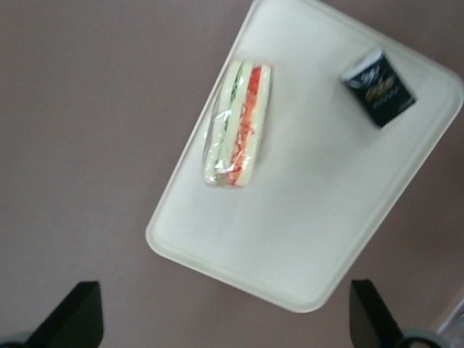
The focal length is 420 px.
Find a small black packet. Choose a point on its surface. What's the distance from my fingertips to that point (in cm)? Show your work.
Where the fingertips would meet: at (229, 284), depth ≈ 15.5 cm
Small black packet: at (380, 87), depth ≈ 45.5 cm
Forward = object depth − fingertip depth = 45.5 − 15.5 = 30.0 cm
Right of the fingertips ≈ 14.3 cm
Down from the fingertips ≈ -10.9 cm
Straight-line distance = √(forward² + right² + down²) = √(30.0² + 14.3² + (-10.9)²) = 35.0 cm
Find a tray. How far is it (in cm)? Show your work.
Position in the image: (328, 205)
Opposite edges: (202, 109), (391, 207)
Span in the image = √((391 − 202)² + (207 − 109)²) = 213 px
Real span ≈ 26.8 cm
Distance = focal length × real span / span in the image = 420 × 26.8 / 213 = 52.8 cm
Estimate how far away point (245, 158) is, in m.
0.429
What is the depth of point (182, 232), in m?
0.562
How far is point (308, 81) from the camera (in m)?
0.485
